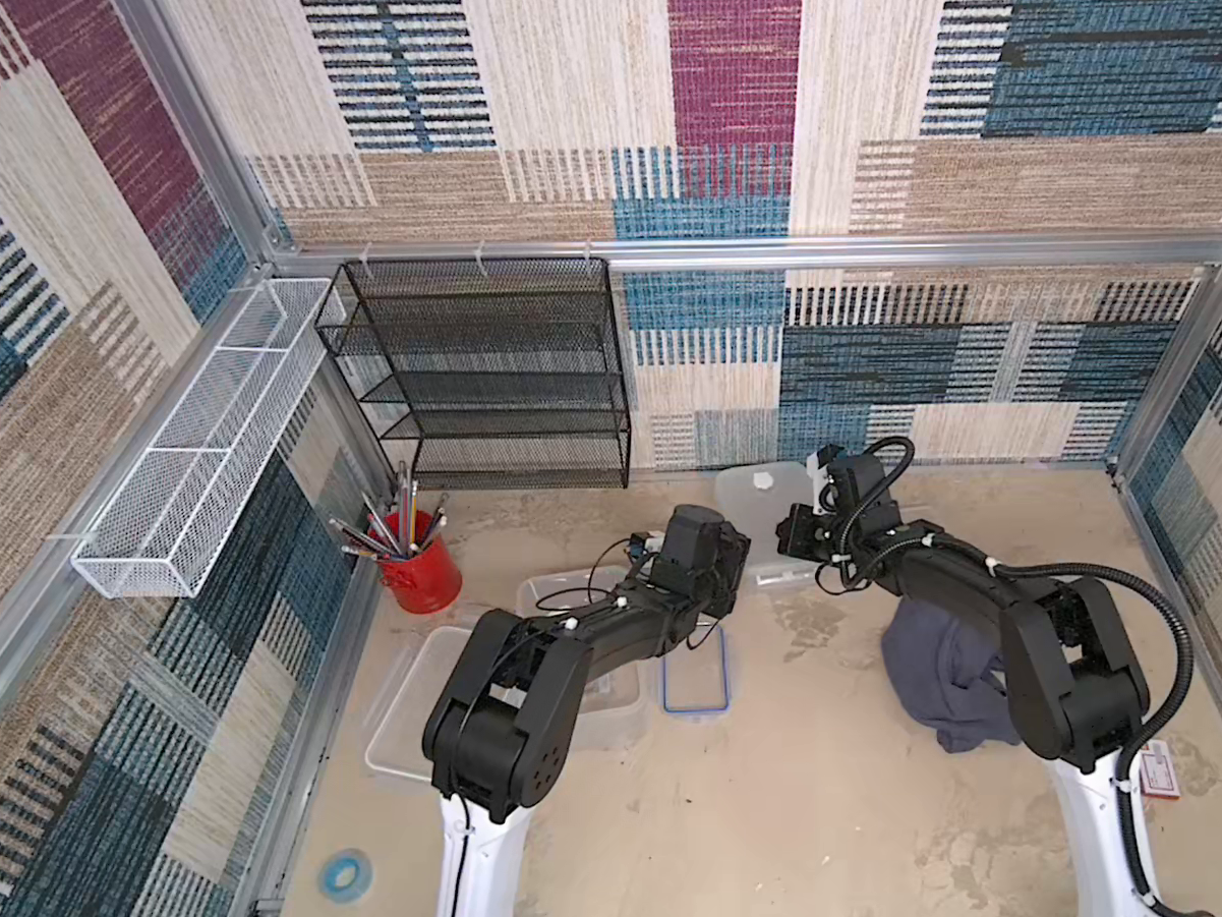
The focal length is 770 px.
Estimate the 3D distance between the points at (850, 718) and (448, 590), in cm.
57.7
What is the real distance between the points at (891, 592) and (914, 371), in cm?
46.1
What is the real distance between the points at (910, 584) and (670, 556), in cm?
24.9
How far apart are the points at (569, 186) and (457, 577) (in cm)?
54.4
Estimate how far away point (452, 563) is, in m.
1.122
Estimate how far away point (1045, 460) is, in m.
1.263
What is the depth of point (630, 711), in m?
0.876
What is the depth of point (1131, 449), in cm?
121.5
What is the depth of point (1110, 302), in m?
1.045
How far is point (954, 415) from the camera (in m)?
1.202
